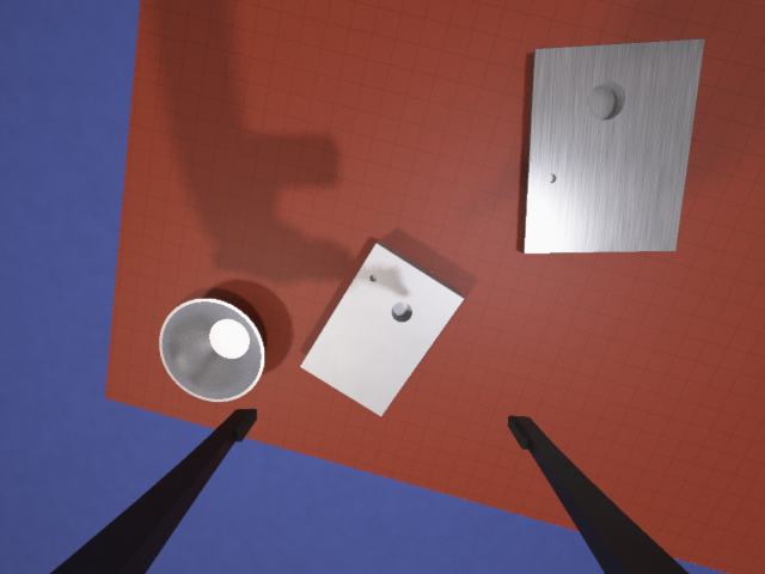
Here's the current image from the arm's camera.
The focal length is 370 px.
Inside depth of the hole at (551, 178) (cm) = 0.4
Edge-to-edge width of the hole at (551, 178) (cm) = 0.7
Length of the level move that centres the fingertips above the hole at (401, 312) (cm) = 0.7
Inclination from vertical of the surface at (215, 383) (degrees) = 38
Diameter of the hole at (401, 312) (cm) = 1.7
